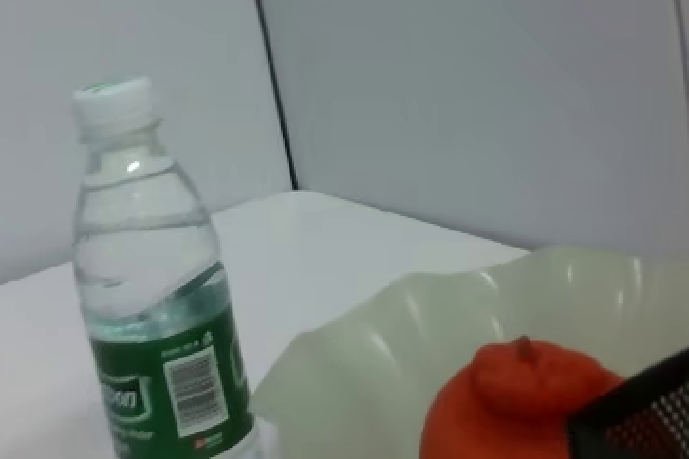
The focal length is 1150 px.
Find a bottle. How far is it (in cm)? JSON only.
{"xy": [154, 308], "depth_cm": 44.7}
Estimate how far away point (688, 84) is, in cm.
56.8
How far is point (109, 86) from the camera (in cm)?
45.4
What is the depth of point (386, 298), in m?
0.52
